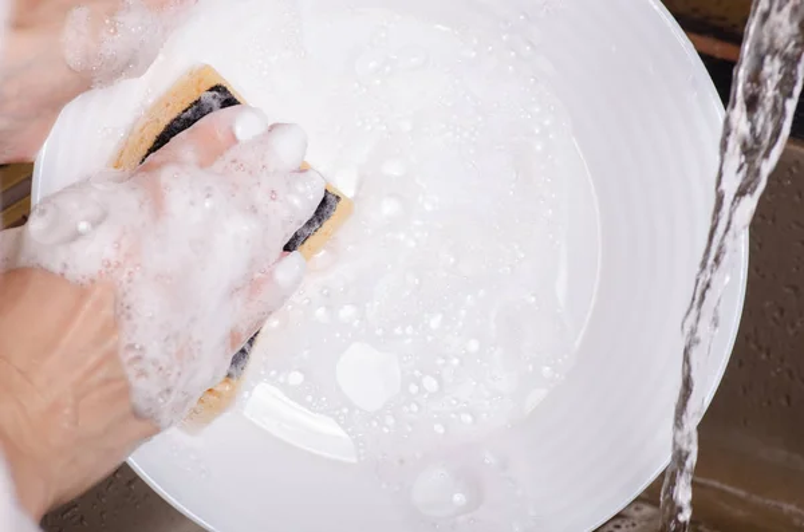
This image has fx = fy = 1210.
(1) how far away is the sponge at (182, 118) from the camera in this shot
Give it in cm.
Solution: about 46.2 cm
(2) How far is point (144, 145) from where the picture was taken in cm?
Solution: about 46.3 cm
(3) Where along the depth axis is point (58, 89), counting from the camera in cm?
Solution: about 45.7 cm
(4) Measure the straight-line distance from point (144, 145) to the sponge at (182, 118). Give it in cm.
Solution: about 1.8 cm
